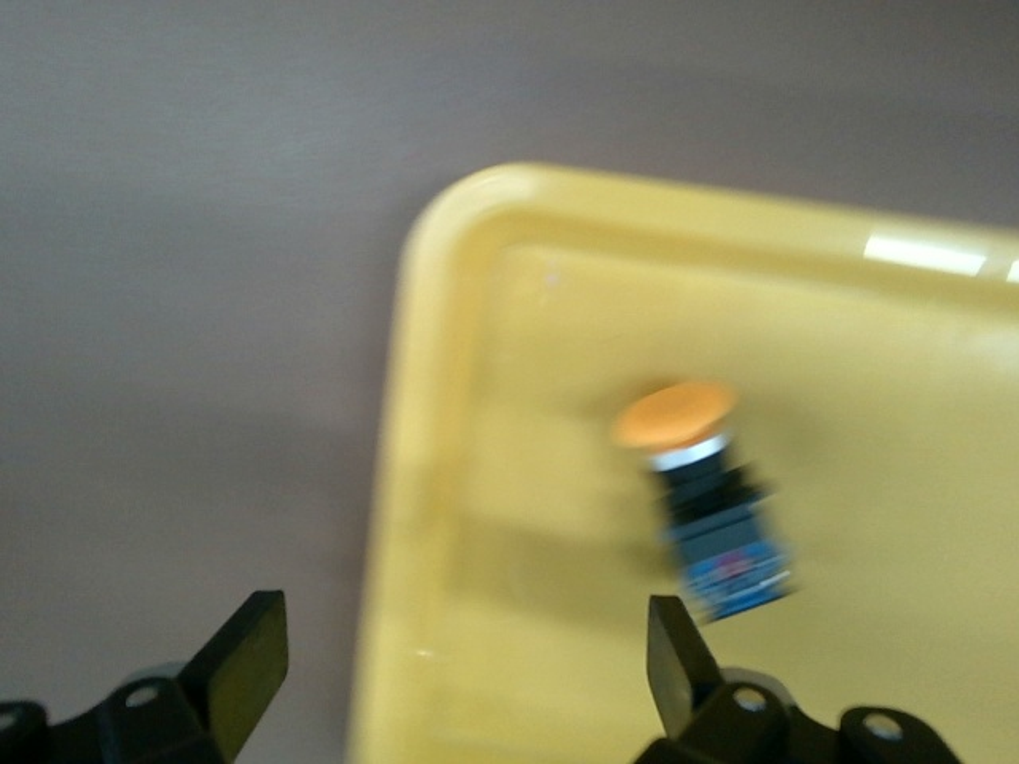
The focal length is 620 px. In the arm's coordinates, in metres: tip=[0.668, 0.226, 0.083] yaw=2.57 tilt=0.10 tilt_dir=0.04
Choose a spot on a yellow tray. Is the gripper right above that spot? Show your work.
Yellow tray: pixel (564, 293)
Spot straight below the gripper: (501, 498)
Error right in the picture ≈ 0.024 m
Error up in the picture ≈ 0.081 m
Picture right, in the arm's axes = (cos(yaw), sin(yaw)) = (cos(2.57), sin(2.57)) = (-0.841, 0.541)
Picture up, in the arm's axes = (-sin(yaw), cos(yaw)) = (-0.541, -0.841)
Move = error right × picture right + error up × picture up = 0.024 × (-0.841, 0.541) + 0.081 × (-0.541, -0.841) = (-0.064, -0.055) m
Target = tip + move = (0.668, 0.226) + (-0.064, -0.055) = (0.604, 0.171) m
Distance to move = √((-0.064)² + (-0.055)²) = 0.084 m
Lined up (within 0.02 m)? 0.084 ≥ 0.02, so no
